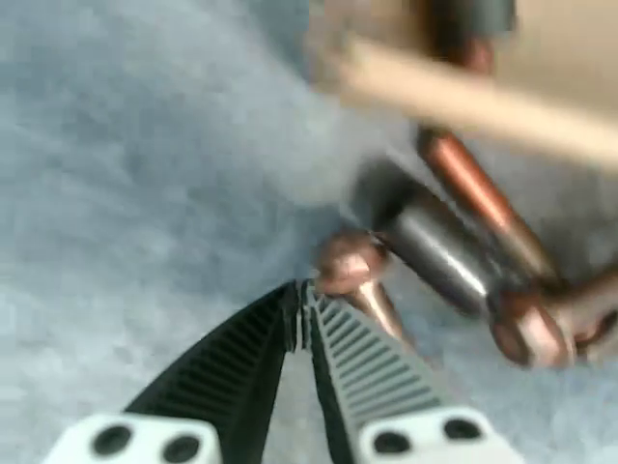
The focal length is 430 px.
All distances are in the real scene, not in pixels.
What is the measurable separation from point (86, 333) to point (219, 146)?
0.066m

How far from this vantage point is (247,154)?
11.5cm

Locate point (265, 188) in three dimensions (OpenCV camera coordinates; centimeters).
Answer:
(-1.2, -1.2, 11.8)

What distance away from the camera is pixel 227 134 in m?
0.113

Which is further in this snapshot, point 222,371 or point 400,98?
point 222,371

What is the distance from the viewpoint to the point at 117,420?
0.076 m

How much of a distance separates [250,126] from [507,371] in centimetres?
10.9

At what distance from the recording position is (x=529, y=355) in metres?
0.113

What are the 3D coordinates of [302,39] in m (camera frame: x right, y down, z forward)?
(-0.001, -0.048, 0.109)

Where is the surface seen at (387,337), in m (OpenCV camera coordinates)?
(0.019, 0.025, 0.103)

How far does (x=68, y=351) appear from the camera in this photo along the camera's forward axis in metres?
0.126

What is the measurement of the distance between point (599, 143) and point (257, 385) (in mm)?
79

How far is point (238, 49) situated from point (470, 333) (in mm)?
105

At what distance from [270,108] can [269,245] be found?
0.037 meters

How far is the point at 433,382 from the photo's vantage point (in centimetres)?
8.8

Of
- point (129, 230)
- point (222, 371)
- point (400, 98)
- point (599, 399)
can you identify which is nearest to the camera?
point (400, 98)

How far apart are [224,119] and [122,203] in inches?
1.39

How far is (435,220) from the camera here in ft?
0.362

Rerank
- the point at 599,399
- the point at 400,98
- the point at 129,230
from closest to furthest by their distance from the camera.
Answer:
the point at 400,98 < the point at 129,230 < the point at 599,399

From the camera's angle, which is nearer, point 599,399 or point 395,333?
point 395,333

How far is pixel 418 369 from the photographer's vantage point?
9.2 cm

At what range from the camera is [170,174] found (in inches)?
4.53
